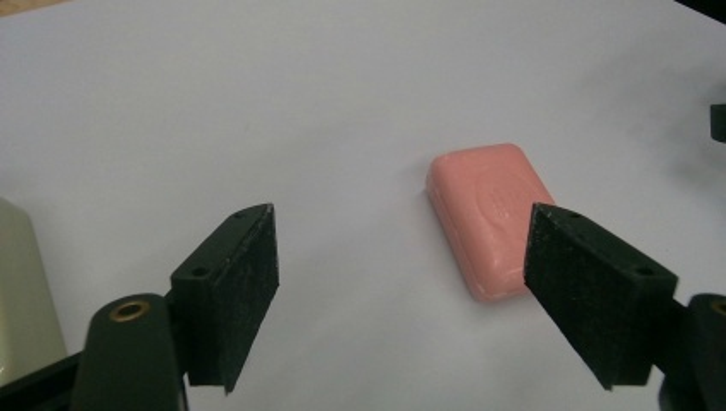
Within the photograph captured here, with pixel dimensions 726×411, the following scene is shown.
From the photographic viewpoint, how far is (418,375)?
6.28 inches

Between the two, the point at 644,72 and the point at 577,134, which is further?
the point at 644,72

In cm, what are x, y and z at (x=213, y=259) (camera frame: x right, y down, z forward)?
(-2.9, 1.0, 7.2)

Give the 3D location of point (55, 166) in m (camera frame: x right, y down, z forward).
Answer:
(-0.171, -0.022, 0.205)

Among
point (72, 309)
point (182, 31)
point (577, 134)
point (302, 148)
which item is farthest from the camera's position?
point (182, 31)

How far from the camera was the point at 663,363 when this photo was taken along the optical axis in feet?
0.216

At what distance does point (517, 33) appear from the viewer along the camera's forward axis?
30.7 centimetres

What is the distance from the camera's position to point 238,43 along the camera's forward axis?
275 millimetres

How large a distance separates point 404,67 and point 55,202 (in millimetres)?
230

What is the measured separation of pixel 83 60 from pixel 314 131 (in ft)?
0.565

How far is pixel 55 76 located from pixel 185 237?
0.534 ft

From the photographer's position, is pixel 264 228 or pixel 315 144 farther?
pixel 315 144

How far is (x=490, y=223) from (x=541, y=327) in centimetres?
5.6

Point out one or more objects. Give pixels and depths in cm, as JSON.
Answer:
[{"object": "soap", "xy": [485, 220], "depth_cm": 17.2}]

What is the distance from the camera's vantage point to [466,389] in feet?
0.517

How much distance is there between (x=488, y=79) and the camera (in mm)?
271

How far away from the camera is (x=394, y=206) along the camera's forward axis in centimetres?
20.6

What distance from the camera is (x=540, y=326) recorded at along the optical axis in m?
0.175
